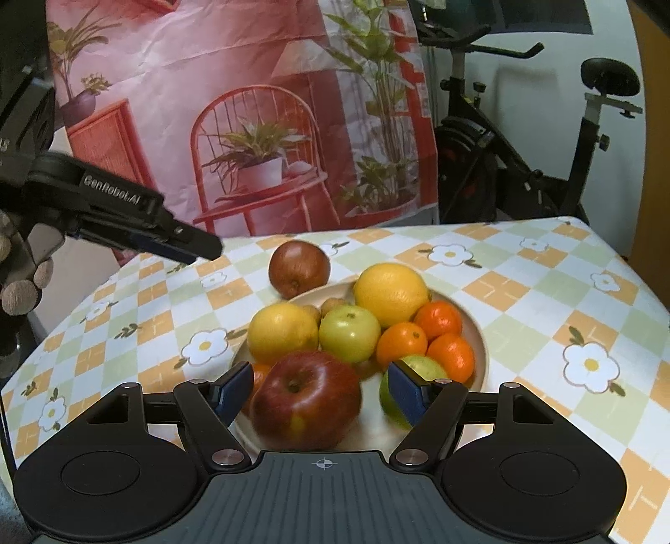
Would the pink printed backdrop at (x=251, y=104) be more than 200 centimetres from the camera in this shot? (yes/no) no
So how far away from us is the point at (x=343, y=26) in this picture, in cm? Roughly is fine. 76
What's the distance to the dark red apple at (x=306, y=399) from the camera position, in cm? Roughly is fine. 13
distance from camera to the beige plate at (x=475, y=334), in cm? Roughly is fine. 21
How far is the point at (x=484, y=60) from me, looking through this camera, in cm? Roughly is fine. 97
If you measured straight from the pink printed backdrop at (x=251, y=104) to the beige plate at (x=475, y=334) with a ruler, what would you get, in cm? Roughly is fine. 88
